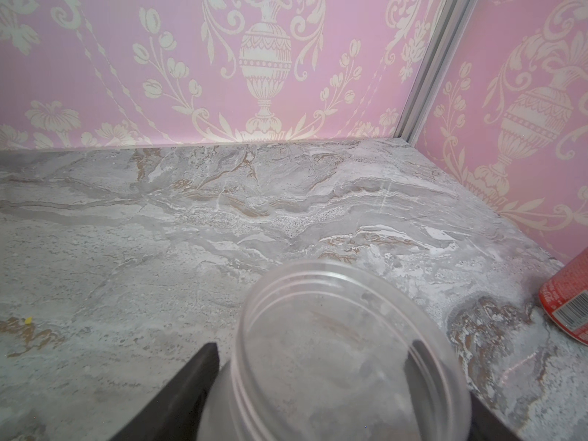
Q: depth of the surface at <15, 391>
Answer in cm.
A: approx. 15.8 cm
Q: Report the depth value at the surface at <432, 308>. Answer in cm.
A: approx. 22.7 cm
Q: What distance separates the surface at <502, 254> from the camera? Answer in cm.
A: approx. 29.2 cm
Q: Say the depth of the surface at <523, 366>. Answer in cm.
A: approx. 19.7 cm
Q: I want the depth gap: how far behind the surface at <548, 386> is the surface at <247, 39>? Answer in cm.
A: approx. 16.4 cm
Q: The surface at <114, 341> — depth? Answer in cm.
A: approx. 18.2 cm
Q: How far are the surface at <548, 386> and the surface at <15, 391> from each other? Answer in cm.
A: approx. 37.0 cm
